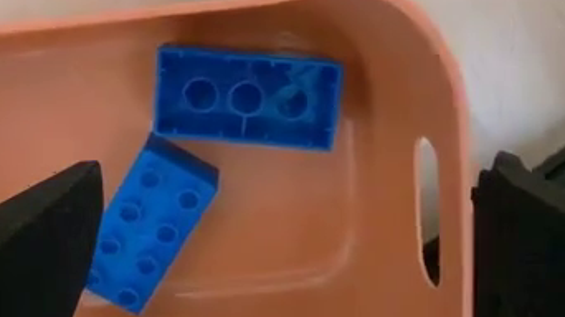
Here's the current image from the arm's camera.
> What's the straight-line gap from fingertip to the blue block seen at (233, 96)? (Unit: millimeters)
approx. 79mm
